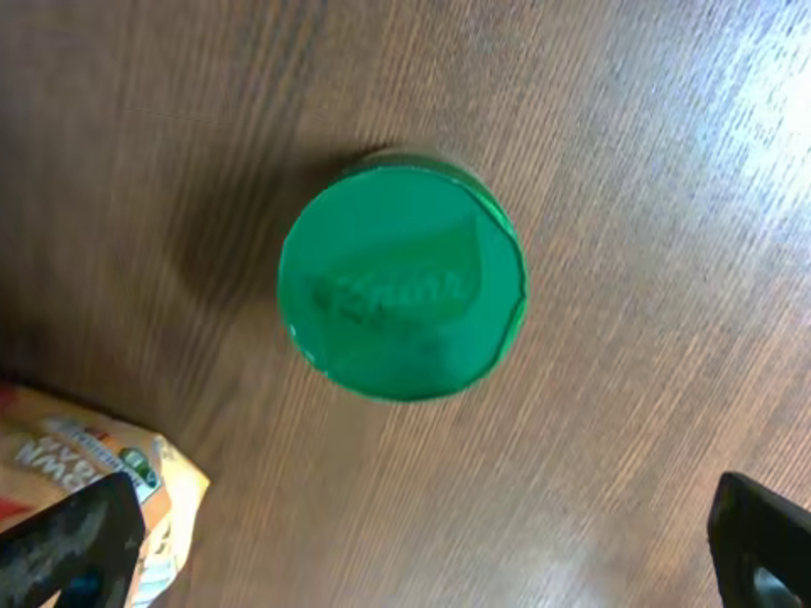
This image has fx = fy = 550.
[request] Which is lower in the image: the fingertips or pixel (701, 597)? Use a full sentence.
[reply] Pixel (701, 597) is lower in the image.
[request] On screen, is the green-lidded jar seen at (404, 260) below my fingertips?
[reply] No.
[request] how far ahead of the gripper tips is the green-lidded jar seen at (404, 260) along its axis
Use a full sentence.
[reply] In the gripper's forward direction, the gap from the tips to the green-lidded jar seen at (404, 260) measures 6.0 cm.
